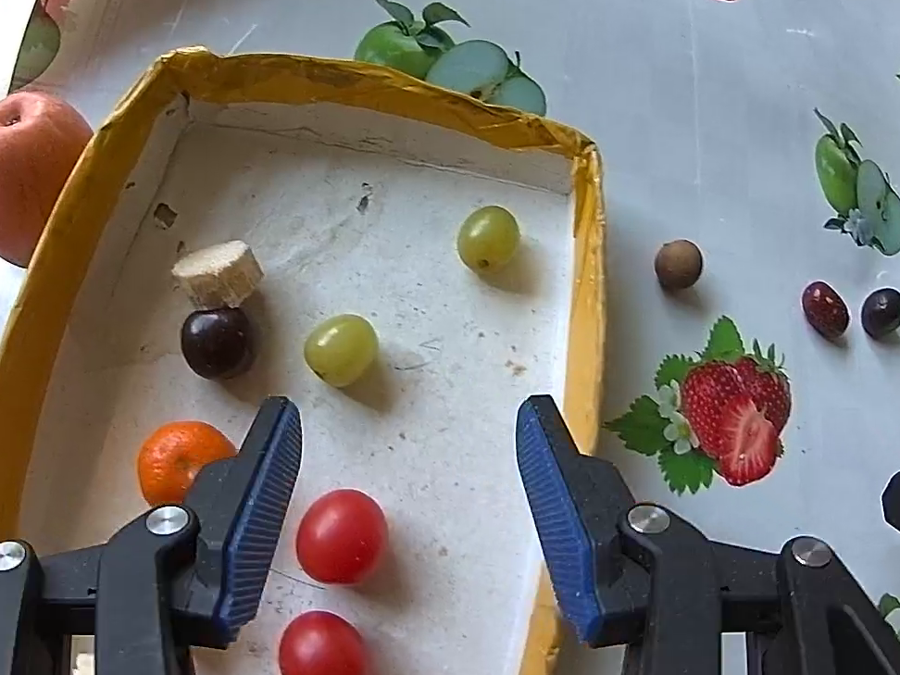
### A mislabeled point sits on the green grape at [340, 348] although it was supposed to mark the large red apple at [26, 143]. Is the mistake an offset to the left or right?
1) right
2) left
1

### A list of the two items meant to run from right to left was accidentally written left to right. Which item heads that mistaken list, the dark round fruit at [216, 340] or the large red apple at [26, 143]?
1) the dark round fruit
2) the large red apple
2

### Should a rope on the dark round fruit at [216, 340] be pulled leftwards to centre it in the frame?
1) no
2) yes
1

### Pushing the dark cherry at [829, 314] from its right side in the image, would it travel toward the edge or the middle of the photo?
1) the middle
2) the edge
1

